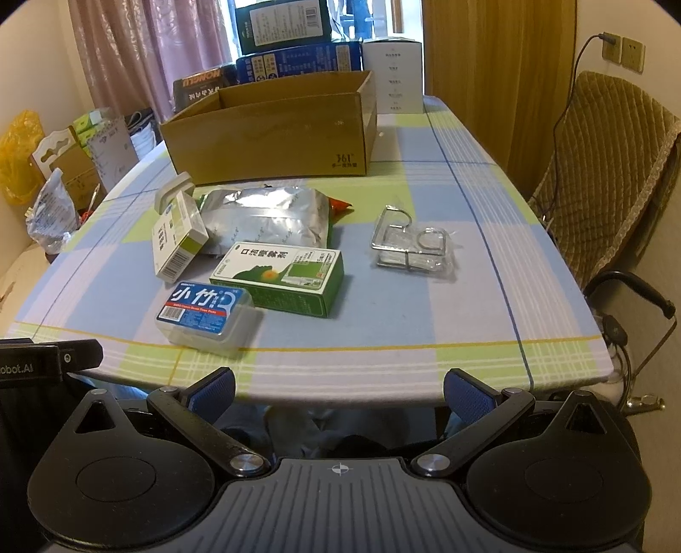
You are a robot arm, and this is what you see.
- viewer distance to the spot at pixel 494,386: 219 millimeters
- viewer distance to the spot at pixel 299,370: 251 millimeters
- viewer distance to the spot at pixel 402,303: 286 millimeters
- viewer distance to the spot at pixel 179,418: 71 millimeters
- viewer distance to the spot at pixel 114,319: 301 millimeters
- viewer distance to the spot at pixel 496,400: 85 millimeters
